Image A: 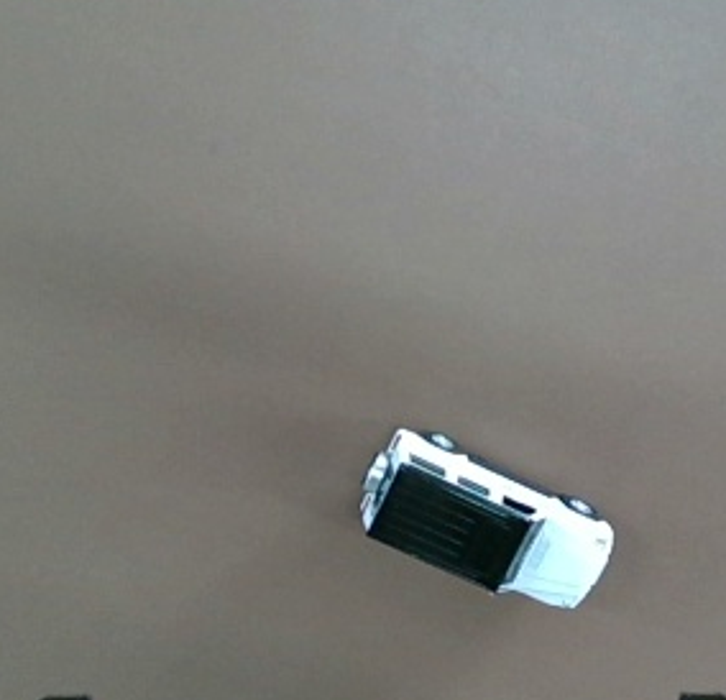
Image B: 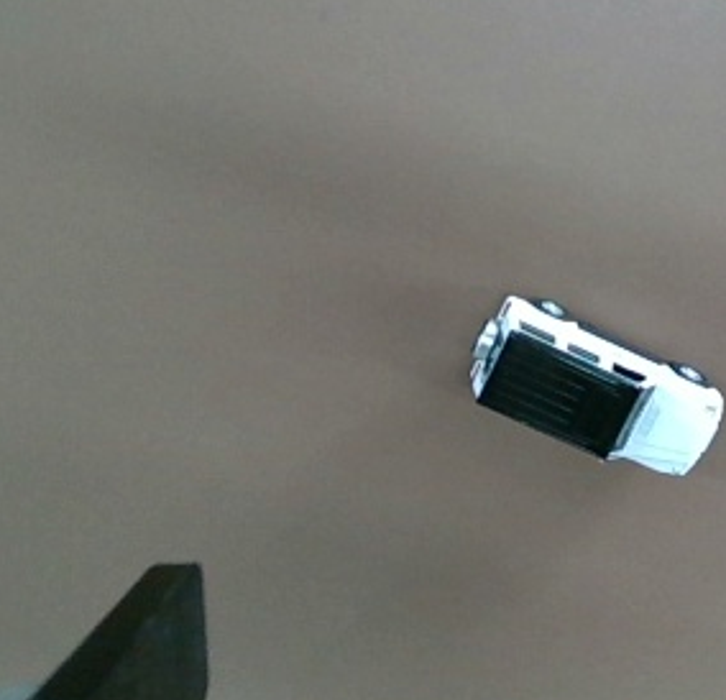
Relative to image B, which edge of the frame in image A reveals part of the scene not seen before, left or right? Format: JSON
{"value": "right"}

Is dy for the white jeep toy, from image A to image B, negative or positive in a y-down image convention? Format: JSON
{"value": "negative"}

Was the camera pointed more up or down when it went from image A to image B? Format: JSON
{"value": "down"}

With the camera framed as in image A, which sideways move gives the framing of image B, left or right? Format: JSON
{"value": "left"}

